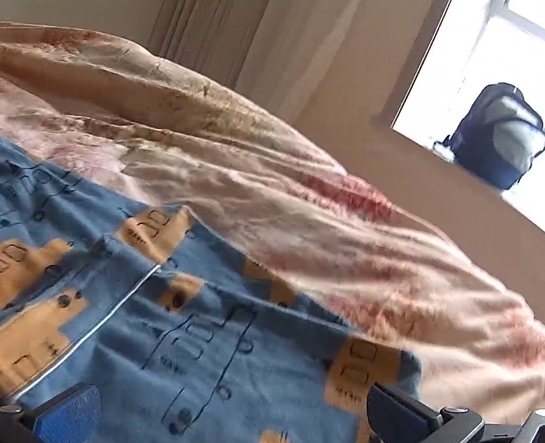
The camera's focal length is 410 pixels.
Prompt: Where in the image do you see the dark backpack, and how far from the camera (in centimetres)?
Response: (500, 136), 144.3 centimeters

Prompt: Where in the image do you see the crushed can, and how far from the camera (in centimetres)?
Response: I can't answer that: there isn't a crushed can in the photo.

